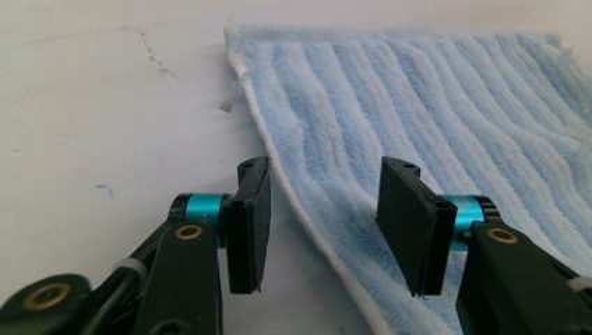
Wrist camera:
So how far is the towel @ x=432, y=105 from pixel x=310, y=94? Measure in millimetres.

70 millimetres.

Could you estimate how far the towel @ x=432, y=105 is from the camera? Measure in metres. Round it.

0.17 metres.

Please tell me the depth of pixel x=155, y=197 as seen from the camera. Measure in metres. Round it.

0.11 metres.

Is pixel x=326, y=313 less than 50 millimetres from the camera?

No.

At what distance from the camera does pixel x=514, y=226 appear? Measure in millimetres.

122 millimetres.

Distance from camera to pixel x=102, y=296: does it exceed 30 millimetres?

Yes.

